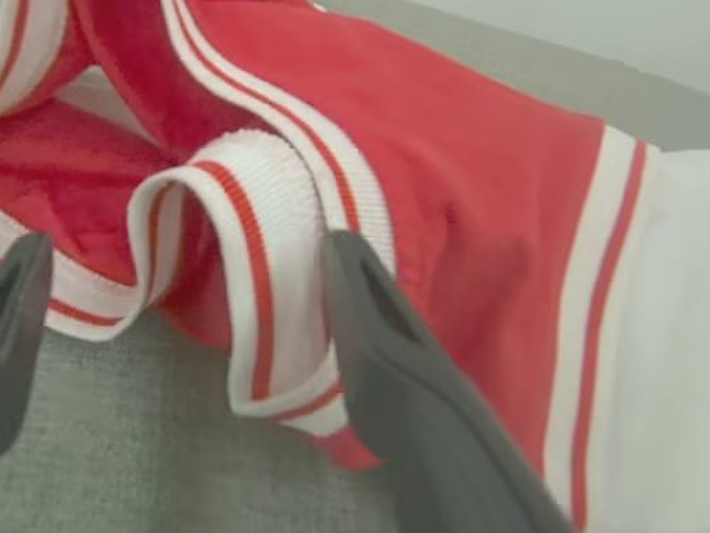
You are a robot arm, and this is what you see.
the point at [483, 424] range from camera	8.0 cm
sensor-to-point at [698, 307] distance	19.4 cm
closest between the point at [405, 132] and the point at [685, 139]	the point at [405, 132]
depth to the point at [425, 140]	14.7 cm
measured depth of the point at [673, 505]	16.8 cm
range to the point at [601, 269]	17.8 cm
